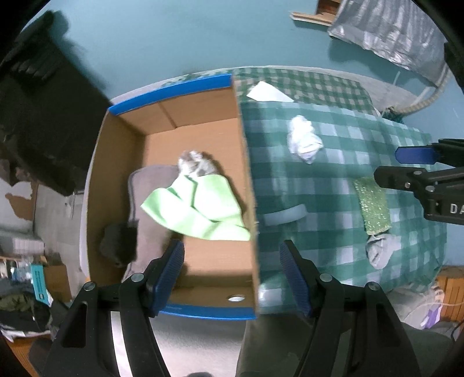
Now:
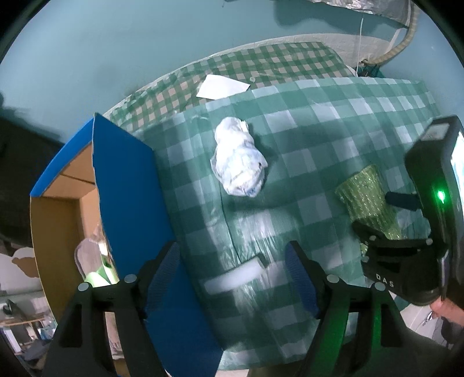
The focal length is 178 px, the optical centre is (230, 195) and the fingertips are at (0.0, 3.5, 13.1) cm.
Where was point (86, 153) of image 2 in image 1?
[205, 95]
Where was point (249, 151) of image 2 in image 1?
[315, 136]
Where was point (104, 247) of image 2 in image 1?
[187, 169]
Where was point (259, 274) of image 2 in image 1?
[302, 216]
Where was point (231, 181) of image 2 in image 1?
[303, 147]
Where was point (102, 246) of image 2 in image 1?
[185, 168]
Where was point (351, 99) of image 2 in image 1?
[372, 130]
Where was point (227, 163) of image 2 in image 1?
[302, 138]
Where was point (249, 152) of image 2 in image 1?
[316, 136]
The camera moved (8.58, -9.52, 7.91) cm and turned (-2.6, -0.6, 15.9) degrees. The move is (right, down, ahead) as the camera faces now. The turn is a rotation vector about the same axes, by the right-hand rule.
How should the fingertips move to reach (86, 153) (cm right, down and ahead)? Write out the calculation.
Match in image 1: (205, 95)
Lens distortion: too large to triangulate
Depth by eye ≈ 16.0 cm
Right of the camera ≈ -17.7 cm
Down from the camera ≈ -5.0 cm
Offset = (right, down, depth) - fingertips = (-17.7, -5.0, 16.0) - (0.0, 3.5, 13.1) = (-17.7, -8.5, 2.9) cm
Between the fingers? no
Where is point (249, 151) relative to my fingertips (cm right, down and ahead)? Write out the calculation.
Match in image 1: (315, 136)
Lens distortion: too large to triangulate
Depth by eye ≈ 15.8 cm
Right of the camera = (x - centre x) · depth / focal length = (249 - 230) · 15.8 / 178 = 1.7 cm
Down from the camera = (y - centre y) · depth / focal length = (151 - 195) · 15.8 / 178 = -3.9 cm
Offset = (right, down, depth) - fingertips = (1.7, -3.9, 15.8) - (0.0, 3.5, 13.1) = (1.7, -7.4, 2.7) cm
Between the fingers? no
